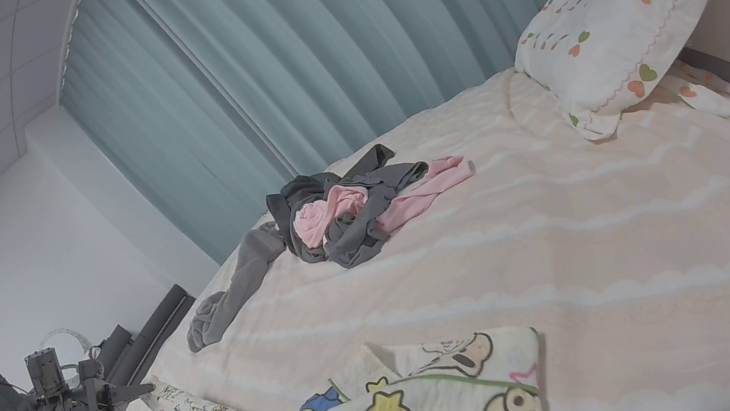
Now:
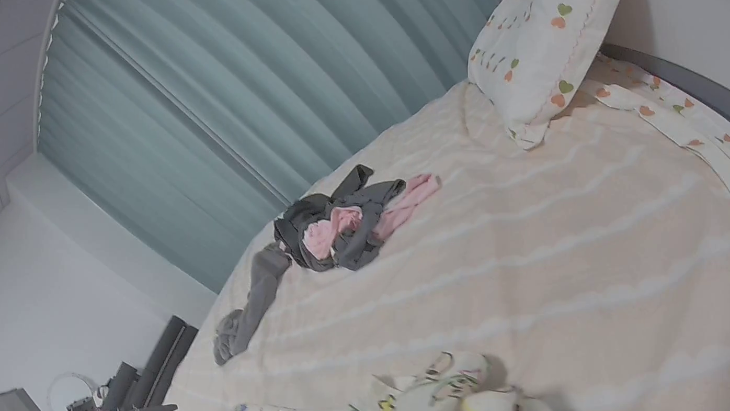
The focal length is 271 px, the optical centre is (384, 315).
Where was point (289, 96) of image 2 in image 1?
[317, 68]
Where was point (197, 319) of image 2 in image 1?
[197, 291]
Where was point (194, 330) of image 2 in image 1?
[191, 302]
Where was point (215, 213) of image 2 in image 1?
[228, 185]
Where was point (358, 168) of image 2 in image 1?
[377, 148]
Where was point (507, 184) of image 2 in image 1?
[569, 179]
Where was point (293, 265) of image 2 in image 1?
[286, 250]
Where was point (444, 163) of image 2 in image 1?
[481, 146]
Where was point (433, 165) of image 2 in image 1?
[467, 148]
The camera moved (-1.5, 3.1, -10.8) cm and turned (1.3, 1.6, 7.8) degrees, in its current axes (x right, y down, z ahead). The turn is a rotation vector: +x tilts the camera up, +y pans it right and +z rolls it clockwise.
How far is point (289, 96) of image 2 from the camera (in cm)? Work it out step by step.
In image 1: (317, 68)
Lens distortion: too large to triangulate
Estimated depth ≈ 112.0 cm
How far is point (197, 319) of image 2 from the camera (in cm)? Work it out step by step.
In image 1: (197, 291)
Lens distortion: too large to triangulate
Estimated depth ≈ 243.4 cm
